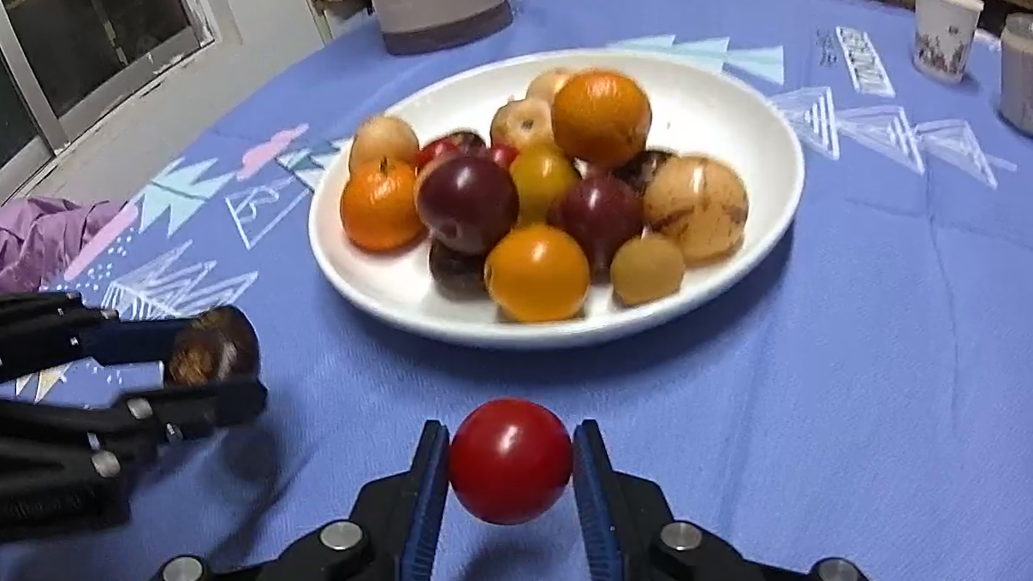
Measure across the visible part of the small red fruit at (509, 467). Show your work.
Actual size ≈ 3.0 cm
Endpoints: (505, 525), (515, 398)
Size in the image = sqrt((515 - 505)^2 + (525 - 398)^2) = 127 px
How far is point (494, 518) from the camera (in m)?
0.115
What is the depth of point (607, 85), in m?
0.216
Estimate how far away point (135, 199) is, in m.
0.423
